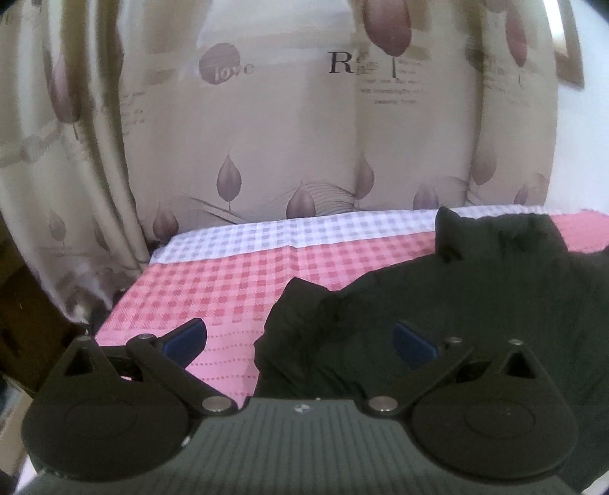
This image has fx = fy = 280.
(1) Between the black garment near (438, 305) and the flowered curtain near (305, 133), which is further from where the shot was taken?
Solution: The flowered curtain
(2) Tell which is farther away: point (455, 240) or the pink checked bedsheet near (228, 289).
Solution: The pink checked bedsheet near (228, 289)
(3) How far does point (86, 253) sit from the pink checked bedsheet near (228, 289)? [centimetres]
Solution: Around 52.7 centimetres
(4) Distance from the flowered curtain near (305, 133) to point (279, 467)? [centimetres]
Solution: Around 50.2 centimetres
